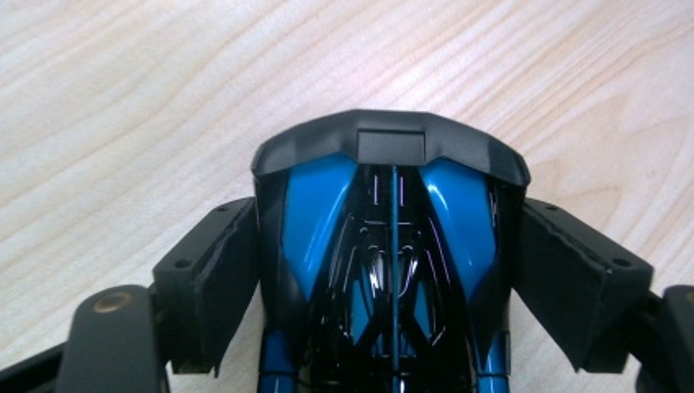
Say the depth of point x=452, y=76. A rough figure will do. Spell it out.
Thirteen centimetres.
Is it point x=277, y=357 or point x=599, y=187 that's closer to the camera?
Point x=277, y=357.
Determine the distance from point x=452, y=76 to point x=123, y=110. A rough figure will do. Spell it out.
Twelve centimetres.
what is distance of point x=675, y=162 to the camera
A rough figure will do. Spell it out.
Thirteen centimetres.
